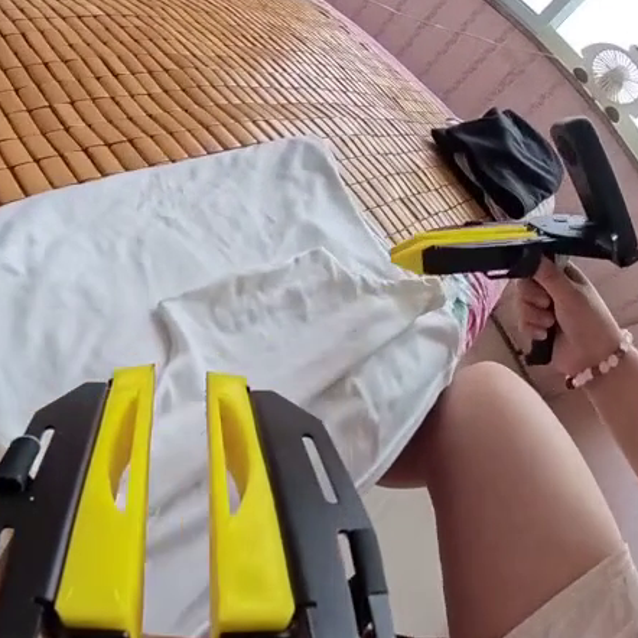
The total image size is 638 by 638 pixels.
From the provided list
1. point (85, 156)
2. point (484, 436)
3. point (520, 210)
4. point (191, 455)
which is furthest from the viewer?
point (520, 210)

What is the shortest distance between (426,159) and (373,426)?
625 millimetres

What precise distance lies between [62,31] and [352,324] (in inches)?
21.61

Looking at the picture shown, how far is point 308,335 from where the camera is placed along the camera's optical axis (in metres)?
0.37

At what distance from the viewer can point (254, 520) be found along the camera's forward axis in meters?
0.07

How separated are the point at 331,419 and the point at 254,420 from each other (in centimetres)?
25.5

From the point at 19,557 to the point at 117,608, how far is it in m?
0.02

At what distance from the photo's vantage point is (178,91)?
0.47m

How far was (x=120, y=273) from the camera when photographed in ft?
0.93

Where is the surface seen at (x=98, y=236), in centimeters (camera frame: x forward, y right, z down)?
(28.9, -17.0, -7.1)

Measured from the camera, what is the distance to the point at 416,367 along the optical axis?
464 mm

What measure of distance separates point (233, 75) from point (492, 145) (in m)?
0.55

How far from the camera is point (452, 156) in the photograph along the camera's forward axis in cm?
86.3

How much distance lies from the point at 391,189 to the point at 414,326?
0.25 meters

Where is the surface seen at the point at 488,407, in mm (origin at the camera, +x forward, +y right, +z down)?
(489, 213, 101)

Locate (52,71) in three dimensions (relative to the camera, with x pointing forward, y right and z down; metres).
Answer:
(0.365, -0.285, -0.310)

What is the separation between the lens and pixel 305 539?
7.2 cm

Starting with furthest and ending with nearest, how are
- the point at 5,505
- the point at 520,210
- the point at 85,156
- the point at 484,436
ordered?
the point at 520,210
the point at 484,436
the point at 85,156
the point at 5,505

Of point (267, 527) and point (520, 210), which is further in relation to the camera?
point (520, 210)

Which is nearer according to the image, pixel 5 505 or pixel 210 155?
pixel 5 505

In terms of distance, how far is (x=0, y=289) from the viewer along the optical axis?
0.22 metres

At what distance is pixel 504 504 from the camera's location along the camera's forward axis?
415 millimetres
